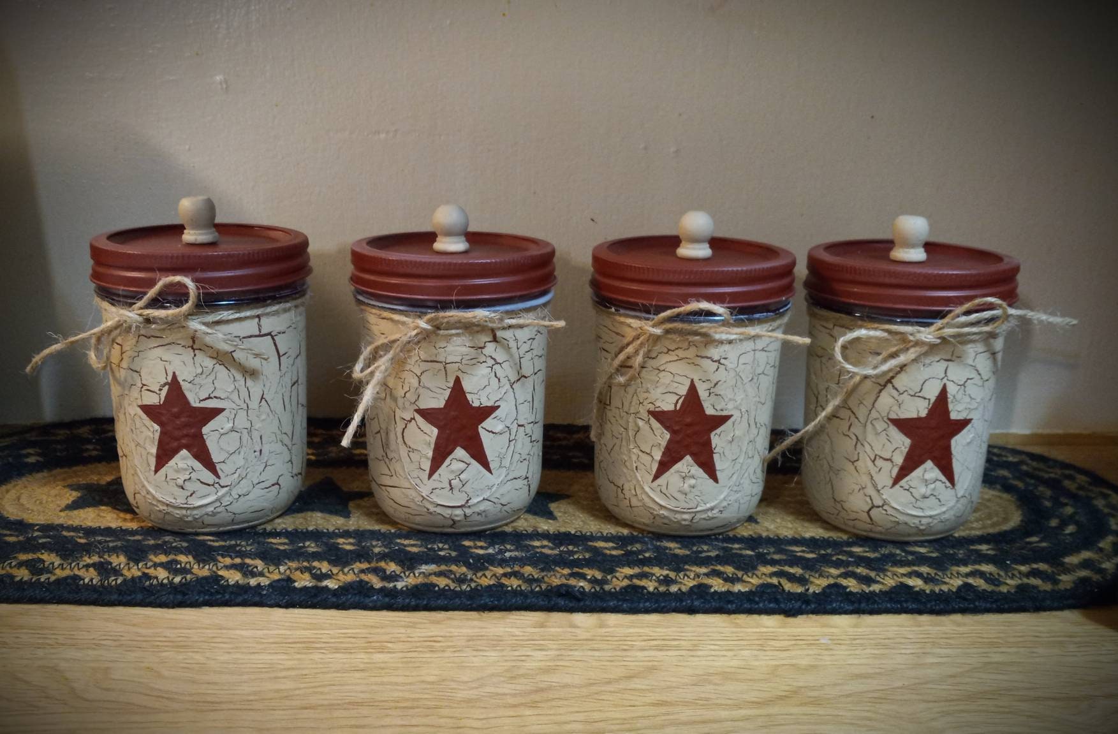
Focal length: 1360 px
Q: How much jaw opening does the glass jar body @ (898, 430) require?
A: I'd estimate 78 mm.
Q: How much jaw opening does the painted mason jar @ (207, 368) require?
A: I'd estimate 83 mm.
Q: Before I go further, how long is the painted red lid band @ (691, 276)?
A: close to 84 mm
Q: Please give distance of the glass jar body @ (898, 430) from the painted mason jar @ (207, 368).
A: Around 293 mm, point to point.
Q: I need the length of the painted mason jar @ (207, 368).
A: About 141 mm, I think.
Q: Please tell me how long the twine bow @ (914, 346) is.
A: Estimated 141 mm.
